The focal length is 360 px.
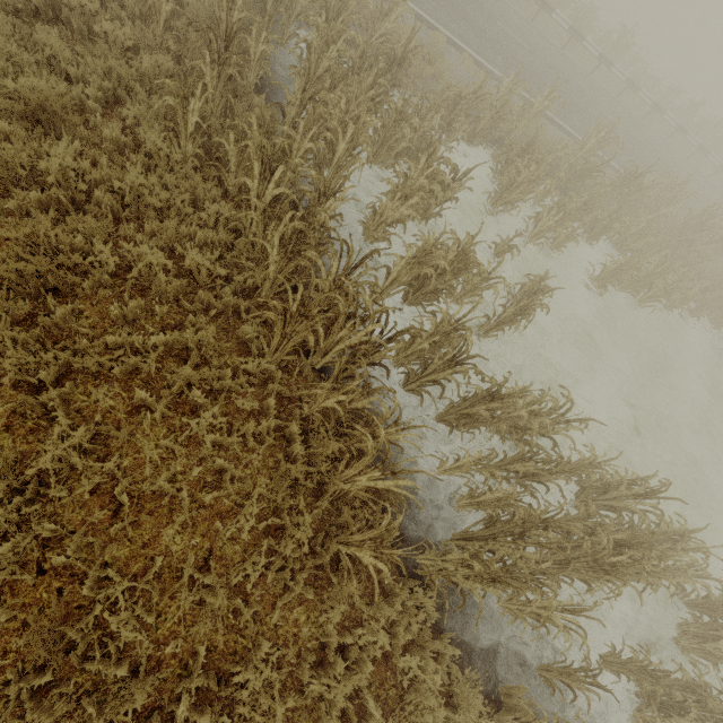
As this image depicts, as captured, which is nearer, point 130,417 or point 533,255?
point 130,417

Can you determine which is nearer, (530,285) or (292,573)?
(292,573)

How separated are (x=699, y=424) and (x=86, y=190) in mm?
16566

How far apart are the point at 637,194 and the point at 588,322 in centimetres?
511

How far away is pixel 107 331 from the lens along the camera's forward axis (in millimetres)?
4465

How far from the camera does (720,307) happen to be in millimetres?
13438

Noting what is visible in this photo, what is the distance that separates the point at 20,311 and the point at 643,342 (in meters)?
15.3

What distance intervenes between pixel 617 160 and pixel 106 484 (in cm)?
1924

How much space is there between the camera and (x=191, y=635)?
3.76 meters

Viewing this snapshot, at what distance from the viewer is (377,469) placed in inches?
155

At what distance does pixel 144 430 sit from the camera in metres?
4.25

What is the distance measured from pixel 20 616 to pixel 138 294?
3.55 metres

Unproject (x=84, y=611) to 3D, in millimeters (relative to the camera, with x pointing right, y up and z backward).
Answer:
(-2670, -2409, -3480)

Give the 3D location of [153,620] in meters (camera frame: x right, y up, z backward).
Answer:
(-2.04, -2.54, -3.55)

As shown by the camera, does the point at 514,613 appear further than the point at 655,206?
No

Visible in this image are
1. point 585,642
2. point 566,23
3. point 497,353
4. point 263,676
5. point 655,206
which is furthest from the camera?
point 566,23

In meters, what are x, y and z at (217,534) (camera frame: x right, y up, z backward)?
(-1.67, -2.01, -4.19)

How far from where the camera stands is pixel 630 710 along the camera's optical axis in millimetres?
5887

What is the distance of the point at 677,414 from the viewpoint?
36.5 ft

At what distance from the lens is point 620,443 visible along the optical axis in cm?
929

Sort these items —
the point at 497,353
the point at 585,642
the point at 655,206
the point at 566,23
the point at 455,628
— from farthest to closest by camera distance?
the point at 566,23, the point at 655,206, the point at 497,353, the point at 455,628, the point at 585,642

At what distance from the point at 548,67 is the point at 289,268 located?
1688 centimetres
